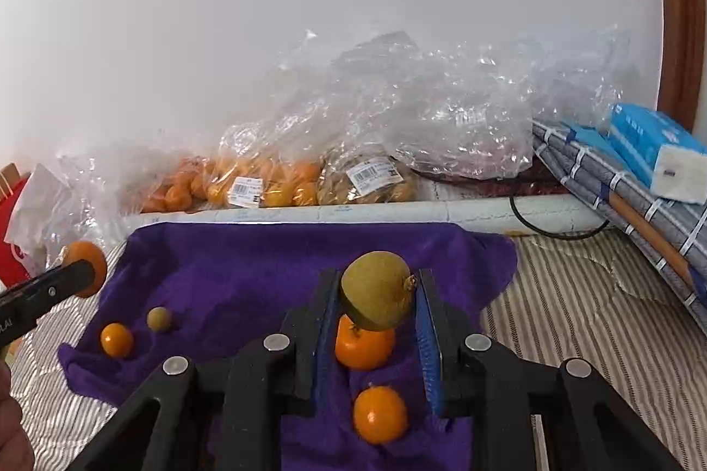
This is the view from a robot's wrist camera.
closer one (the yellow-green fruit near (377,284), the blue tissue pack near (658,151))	the yellow-green fruit
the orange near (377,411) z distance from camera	0.16 m
